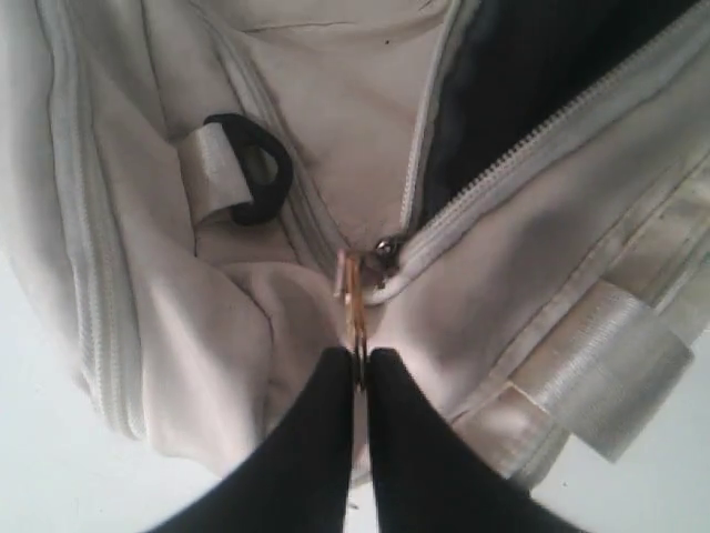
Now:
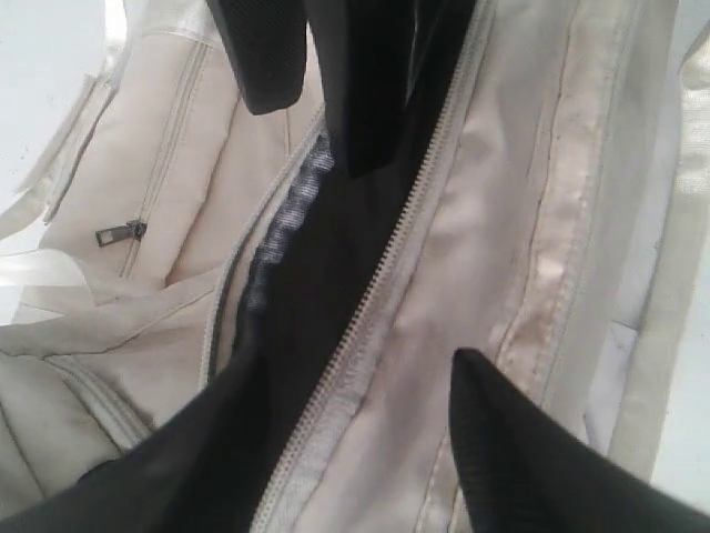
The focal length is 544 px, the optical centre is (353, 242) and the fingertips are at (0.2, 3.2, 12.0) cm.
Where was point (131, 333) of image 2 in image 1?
[257, 26]
